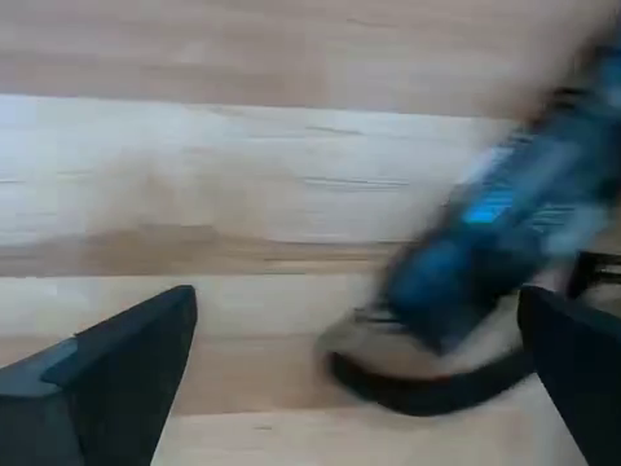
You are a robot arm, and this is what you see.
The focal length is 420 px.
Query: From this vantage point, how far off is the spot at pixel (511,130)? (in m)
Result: approximately 0.104 metres
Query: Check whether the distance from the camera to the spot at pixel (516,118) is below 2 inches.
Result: no
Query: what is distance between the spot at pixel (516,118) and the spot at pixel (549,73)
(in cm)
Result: approximately 1.3 centimetres
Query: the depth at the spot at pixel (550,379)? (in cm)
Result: approximately 9.1 centimetres
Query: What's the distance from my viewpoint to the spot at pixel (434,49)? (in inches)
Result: approximately 3.8 inches
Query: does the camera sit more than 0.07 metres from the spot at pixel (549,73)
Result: yes
